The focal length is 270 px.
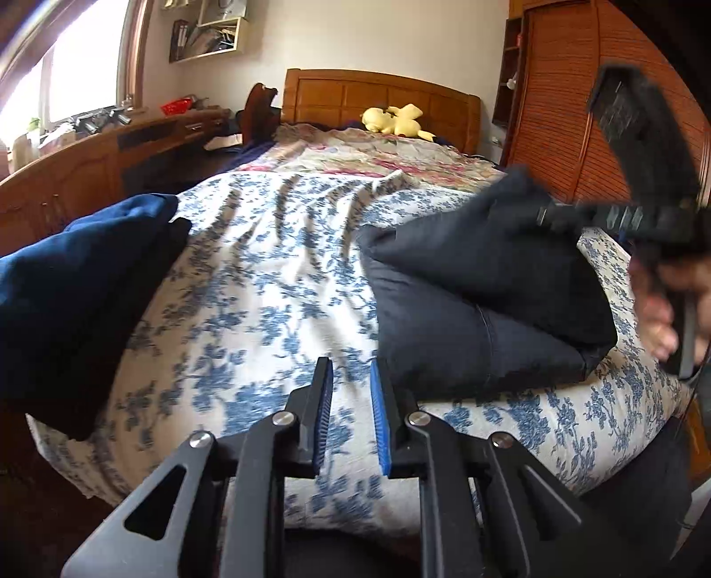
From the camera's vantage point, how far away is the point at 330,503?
13.8 centimetres

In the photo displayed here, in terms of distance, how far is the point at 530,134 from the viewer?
1.206m

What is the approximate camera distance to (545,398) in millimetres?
204

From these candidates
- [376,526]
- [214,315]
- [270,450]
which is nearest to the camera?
[270,450]

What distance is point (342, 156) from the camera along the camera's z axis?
1.074 m

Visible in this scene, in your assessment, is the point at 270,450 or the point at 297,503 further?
the point at 297,503

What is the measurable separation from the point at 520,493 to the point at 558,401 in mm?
235

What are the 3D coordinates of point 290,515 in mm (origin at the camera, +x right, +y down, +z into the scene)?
(-41, 143, 131)

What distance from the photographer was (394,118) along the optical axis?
1.491 m

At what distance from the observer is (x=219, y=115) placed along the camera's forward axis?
1.419 meters

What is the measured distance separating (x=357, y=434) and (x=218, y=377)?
11.8cm

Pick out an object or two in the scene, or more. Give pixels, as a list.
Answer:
- wooden cabinet (67, 187)

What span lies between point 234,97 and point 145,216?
196.0 centimetres

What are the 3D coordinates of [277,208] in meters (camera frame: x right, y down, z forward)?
(-0.145, -0.167, 0.492)

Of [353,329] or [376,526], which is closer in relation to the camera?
[376,526]

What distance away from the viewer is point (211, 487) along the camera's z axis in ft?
0.171

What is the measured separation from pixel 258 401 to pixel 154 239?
9.71 inches

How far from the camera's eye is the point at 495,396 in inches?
7.94
